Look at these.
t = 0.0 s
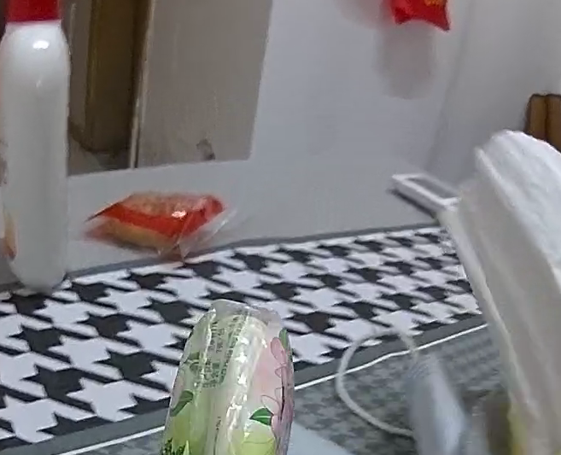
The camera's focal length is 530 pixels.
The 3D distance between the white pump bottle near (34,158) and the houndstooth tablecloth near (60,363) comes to 4.1 inches.
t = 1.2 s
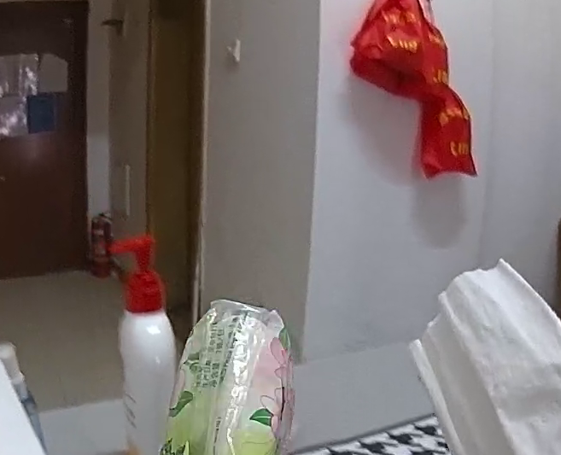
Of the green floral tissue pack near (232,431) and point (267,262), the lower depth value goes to the green floral tissue pack near (232,431).
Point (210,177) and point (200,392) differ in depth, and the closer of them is point (200,392).
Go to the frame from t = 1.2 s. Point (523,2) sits 71.8 inches from the camera.
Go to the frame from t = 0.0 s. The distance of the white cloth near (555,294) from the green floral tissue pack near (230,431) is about 4.2 inches.
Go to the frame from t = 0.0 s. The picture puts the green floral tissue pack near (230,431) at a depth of 4.2 inches.
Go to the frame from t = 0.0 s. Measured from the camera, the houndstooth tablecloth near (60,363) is 8.8 inches away.
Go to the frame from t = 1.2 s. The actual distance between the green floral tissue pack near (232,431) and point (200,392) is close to 0.6 inches.
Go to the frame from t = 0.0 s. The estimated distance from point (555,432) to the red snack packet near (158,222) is 10.3 inches.
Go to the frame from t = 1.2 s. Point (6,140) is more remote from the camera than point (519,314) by 123.8 inches.
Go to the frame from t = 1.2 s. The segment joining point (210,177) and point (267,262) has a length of 21.6 inches.
